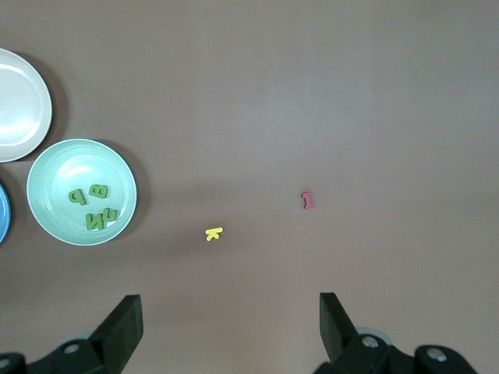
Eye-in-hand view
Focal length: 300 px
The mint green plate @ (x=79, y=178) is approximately 0.195 m in width.
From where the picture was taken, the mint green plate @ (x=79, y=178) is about 0.563 m away.
